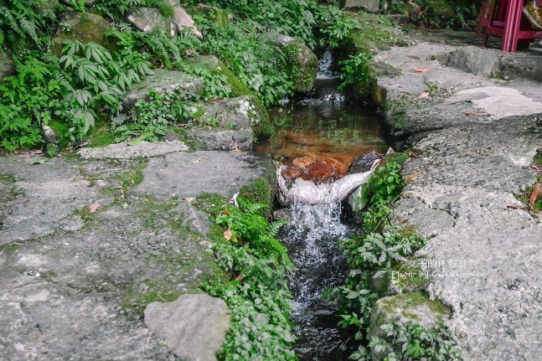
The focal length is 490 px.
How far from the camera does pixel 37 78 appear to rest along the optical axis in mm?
5546

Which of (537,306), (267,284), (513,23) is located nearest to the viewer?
(537,306)

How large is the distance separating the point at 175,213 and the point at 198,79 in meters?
2.74

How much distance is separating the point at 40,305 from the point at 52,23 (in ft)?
13.9

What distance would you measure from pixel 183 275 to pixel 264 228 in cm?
112

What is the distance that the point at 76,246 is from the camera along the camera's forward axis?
3.67 m

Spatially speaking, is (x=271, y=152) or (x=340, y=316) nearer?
(x=340, y=316)

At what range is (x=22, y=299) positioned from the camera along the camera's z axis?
10.2 ft

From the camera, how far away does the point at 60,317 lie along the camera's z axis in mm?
2975

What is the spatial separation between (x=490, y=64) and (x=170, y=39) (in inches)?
195

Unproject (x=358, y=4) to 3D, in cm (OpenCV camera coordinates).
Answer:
(200, -404, 1120)

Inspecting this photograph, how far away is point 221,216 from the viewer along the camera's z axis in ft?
13.5

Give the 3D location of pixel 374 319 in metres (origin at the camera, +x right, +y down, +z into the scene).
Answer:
(0.67, 0.91, 3.18)

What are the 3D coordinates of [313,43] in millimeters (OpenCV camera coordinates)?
(847, -2706, 9669)

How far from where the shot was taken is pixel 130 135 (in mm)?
5645

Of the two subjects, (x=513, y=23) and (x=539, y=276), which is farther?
(x=513, y=23)

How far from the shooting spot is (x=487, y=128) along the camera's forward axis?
5494mm

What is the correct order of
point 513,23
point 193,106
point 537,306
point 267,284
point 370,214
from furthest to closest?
point 513,23 > point 193,106 > point 370,214 > point 267,284 > point 537,306

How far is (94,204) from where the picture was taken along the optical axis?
4.24 metres

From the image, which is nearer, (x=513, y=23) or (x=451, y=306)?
(x=451, y=306)

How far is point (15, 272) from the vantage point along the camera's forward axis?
11.0 ft

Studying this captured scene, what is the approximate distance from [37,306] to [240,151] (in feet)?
10.4

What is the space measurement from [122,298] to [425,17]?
10.8 metres
